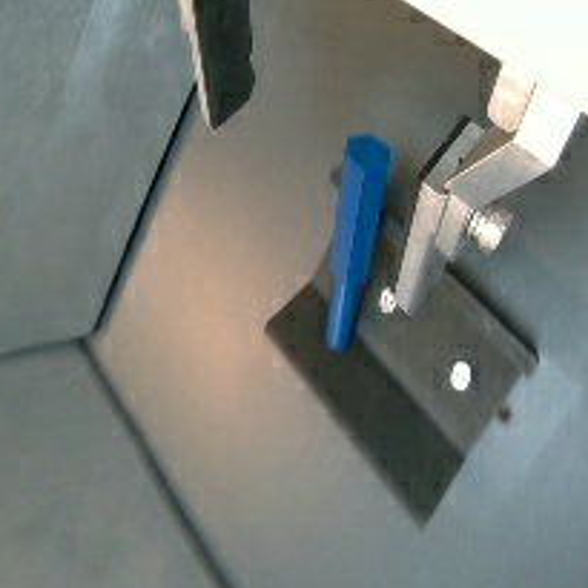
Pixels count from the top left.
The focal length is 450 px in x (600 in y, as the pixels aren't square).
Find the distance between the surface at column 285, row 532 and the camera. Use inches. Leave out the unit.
12
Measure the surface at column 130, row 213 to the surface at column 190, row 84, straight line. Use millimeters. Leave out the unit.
92
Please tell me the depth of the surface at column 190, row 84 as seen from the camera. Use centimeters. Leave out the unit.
33
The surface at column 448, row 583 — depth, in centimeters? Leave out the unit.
26
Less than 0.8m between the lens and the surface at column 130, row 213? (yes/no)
yes
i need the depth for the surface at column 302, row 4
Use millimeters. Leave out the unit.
298
